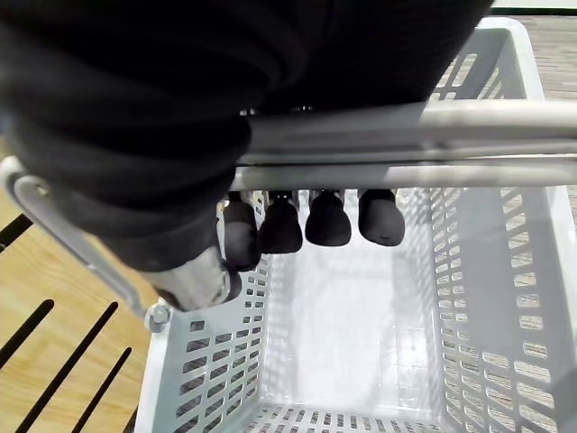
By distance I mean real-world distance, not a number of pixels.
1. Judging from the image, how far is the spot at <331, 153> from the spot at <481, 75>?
Around 21.6 centimeters, point to point.
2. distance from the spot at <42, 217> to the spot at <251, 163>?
6.5 centimeters or so.
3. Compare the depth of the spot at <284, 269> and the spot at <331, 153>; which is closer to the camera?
The spot at <331, 153>.
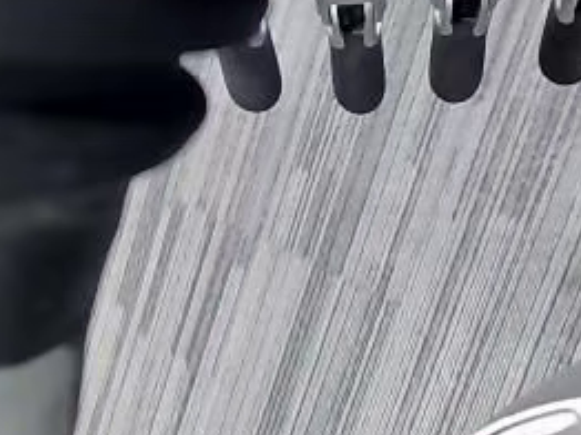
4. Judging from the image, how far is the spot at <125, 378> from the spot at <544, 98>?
Around 57.5 centimeters, point to point.
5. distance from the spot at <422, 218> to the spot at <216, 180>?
24.2 centimeters or so.
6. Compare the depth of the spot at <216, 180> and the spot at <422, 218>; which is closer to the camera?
The spot at <422, 218>.
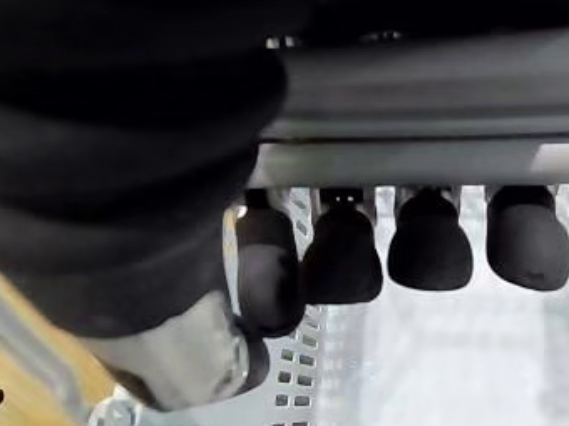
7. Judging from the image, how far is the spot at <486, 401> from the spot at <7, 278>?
Around 33.1 centimeters, point to point.
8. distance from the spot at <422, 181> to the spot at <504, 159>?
1.4 centimeters or so.
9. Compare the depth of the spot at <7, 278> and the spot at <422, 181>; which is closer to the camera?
The spot at <7, 278>.
